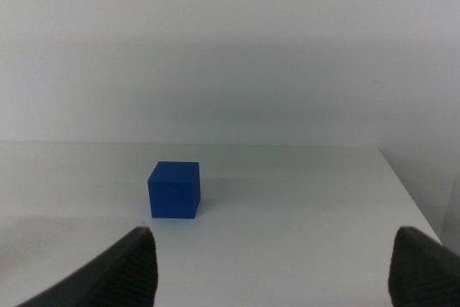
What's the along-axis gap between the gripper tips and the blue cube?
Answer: 297 mm
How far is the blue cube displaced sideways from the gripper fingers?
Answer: 97 mm left
